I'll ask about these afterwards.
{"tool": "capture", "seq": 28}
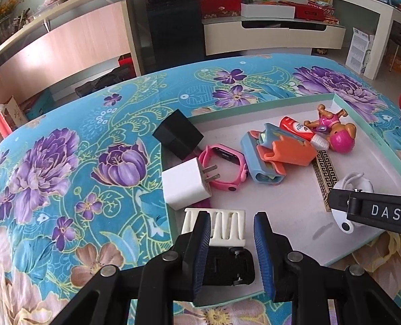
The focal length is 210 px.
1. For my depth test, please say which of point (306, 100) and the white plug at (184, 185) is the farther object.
point (306, 100)
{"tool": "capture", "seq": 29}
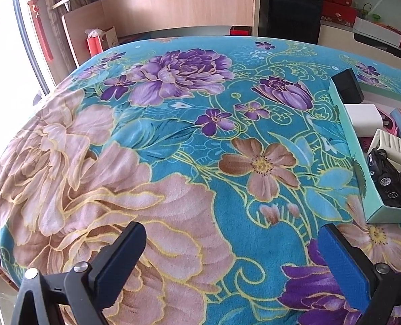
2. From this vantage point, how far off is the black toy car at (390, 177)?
11.1 cm or so.
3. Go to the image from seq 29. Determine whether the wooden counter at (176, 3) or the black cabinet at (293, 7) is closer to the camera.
Going with the black cabinet.
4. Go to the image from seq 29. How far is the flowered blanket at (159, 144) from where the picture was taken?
22.1 cm.
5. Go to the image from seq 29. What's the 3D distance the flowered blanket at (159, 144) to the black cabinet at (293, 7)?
Close to 128.4 cm.
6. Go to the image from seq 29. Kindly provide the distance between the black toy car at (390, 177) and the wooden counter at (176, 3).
~159.6 cm
